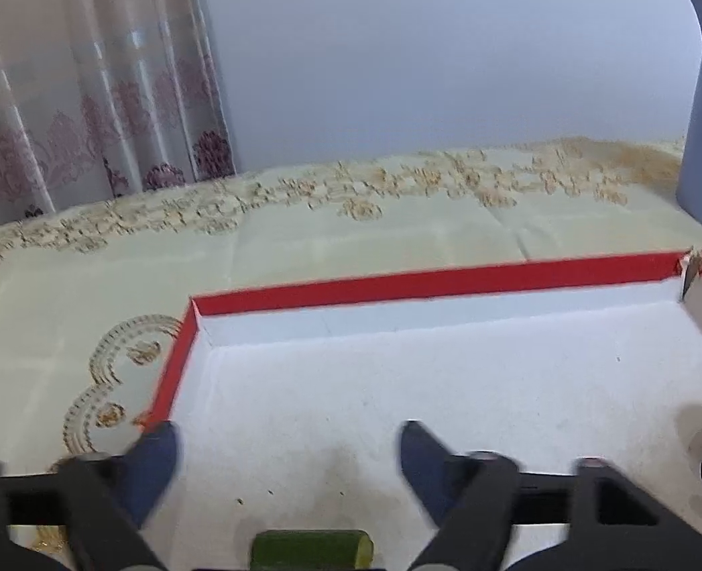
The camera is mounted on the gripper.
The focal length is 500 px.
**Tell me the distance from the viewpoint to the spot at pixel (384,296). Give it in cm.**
27.4 centimetres

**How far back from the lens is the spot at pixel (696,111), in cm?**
36.5 centimetres

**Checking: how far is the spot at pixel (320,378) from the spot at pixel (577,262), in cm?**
16.1 centimetres

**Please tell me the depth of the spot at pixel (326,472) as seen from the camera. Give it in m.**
0.207 metres

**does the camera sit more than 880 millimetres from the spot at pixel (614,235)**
no

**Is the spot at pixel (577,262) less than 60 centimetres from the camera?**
yes

